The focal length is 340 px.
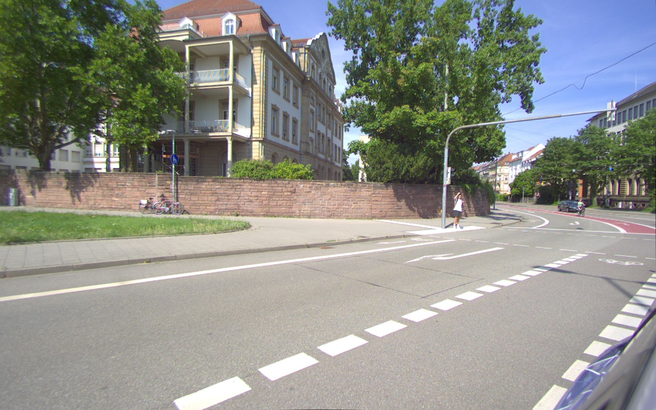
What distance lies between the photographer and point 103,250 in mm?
8183

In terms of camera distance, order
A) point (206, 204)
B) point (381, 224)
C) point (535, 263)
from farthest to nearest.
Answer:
point (206, 204) > point (381, 224) > point (535, 263)

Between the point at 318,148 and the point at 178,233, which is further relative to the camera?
the point at 318,148

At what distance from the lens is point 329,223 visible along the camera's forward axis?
1709 cm

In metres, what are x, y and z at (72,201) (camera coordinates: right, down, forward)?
(-15.71, 0.00, 21.23)

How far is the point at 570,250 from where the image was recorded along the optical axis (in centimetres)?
1053

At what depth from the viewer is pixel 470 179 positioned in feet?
96.9

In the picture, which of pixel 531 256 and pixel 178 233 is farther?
pixel 178 233

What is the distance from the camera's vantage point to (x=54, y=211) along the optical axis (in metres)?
19.2

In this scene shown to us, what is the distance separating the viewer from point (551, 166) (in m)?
75.7

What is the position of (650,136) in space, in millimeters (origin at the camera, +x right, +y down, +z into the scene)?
(44857, -8585, 46566)

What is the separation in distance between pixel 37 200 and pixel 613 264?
95.6ft

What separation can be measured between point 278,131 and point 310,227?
75.1 ft

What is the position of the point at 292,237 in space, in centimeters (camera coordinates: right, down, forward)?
(-108, 122, 1182)

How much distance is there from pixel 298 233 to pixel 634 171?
207 ft

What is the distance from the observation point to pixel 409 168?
2129cm

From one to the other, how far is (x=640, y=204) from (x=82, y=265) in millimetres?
81550

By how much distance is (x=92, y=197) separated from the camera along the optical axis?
20.8 m

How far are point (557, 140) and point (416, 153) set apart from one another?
75.1 metres

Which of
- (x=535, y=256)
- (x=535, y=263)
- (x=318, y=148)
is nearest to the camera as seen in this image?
(x=535, y=263)

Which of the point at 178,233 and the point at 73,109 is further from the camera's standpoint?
the point at 73,109

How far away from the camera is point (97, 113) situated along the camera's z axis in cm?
2300

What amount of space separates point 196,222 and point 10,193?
17677 mm
